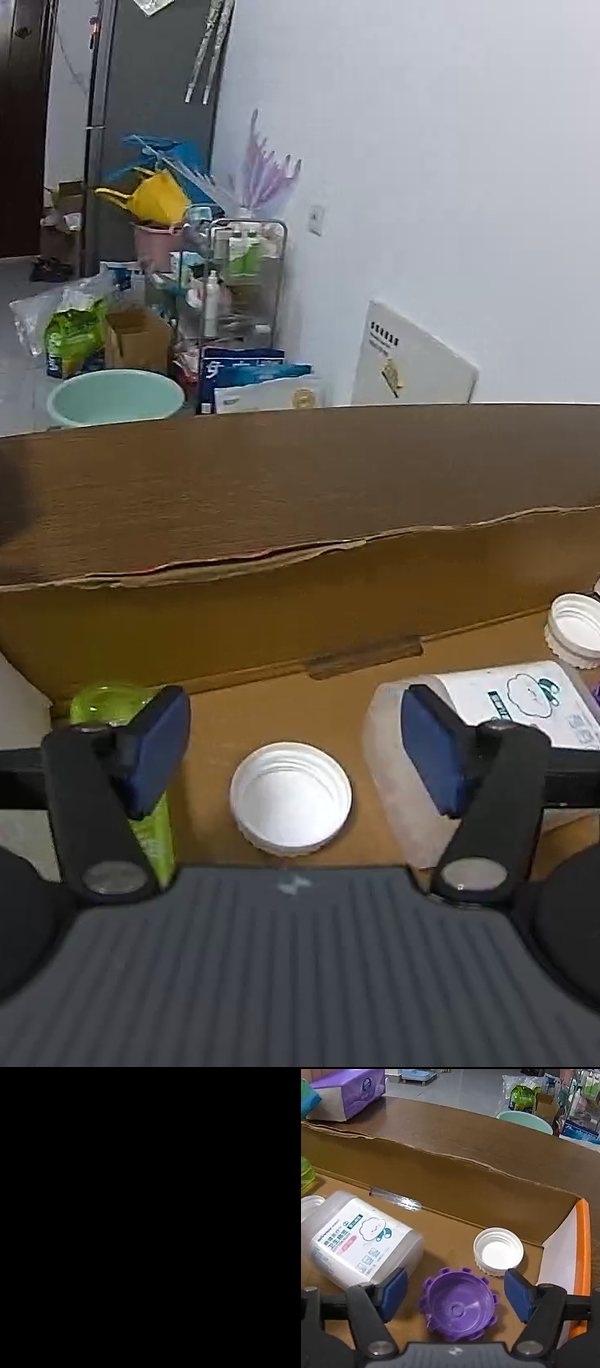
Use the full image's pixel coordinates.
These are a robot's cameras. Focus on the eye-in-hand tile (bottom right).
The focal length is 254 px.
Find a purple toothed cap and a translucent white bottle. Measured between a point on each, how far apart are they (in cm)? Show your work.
Purple toothed cap: pixel (458, 1305), depth ≈ 16.4 cm
Translucent white bottle: pixel (360, 1237), depth ≈ 16.4 cm
Gap across the image ≈ 8.1 cm
Depth gap = 16.4 − 16.4 = 0.0 cm
Distance = √(gap across the image² + depth gap²) = √(8.1² + 0.0²) = 8.1 cm
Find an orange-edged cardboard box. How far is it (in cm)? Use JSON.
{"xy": [582, 1240], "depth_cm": 14.7}
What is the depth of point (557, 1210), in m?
0.190
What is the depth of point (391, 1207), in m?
0.242
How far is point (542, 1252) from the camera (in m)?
0.218
